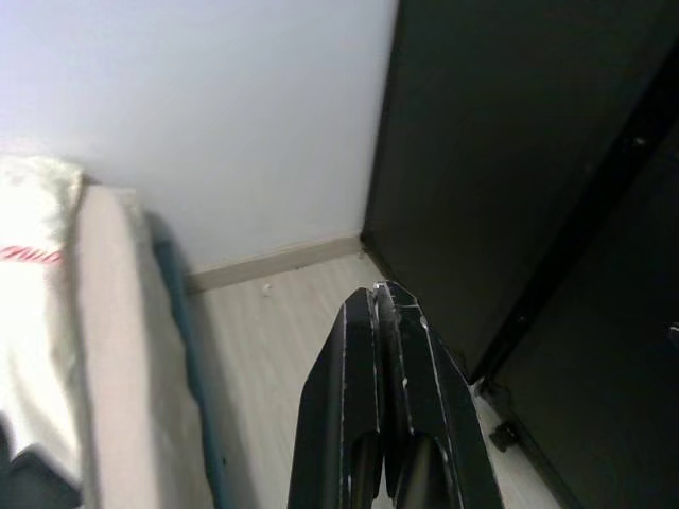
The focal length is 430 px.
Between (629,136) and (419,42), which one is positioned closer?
(629,136)

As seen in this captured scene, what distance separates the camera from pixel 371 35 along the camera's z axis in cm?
80.8

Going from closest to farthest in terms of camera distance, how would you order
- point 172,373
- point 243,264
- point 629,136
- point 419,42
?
1. point 629,136
2. point 172,373
3. point 419,42
4. point 243,264

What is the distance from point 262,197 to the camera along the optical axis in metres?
0.957

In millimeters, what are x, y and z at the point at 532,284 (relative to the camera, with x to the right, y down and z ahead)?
(284, 44, 667)

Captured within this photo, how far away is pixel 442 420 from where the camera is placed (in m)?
0.066

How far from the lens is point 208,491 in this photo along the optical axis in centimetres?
56.2

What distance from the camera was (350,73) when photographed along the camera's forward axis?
83.8 cm

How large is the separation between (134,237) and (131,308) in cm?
16.2

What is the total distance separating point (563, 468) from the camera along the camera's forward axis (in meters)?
0.762

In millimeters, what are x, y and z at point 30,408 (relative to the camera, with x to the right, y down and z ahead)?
(-306, 148, 421)

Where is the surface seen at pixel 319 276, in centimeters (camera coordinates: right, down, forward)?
(-7.0, 5.4, 115.5)

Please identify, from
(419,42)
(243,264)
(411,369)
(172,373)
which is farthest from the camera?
(243,264)

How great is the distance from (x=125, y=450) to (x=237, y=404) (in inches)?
18.47

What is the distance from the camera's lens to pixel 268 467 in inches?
32.48

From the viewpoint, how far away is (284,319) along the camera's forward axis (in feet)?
3.453

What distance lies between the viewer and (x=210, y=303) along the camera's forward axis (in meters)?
1.064

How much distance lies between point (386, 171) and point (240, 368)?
536mm

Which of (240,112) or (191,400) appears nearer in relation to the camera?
(191,400)

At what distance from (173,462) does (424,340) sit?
487 millimetres

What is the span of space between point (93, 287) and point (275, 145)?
17.39 inches

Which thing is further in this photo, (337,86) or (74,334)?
(337,86)

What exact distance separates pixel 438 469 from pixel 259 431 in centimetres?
88.6
